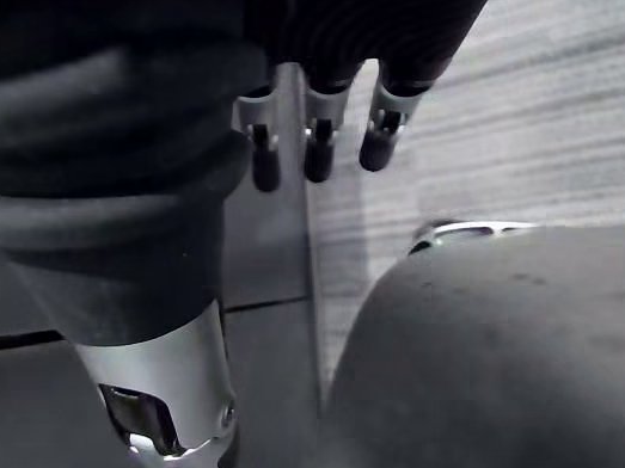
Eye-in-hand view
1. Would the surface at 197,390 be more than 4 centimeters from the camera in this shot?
Yes.
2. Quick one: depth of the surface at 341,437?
7.2 centimeters.
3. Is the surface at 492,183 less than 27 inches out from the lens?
Yes.
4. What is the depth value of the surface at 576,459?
6.7 centimeters.
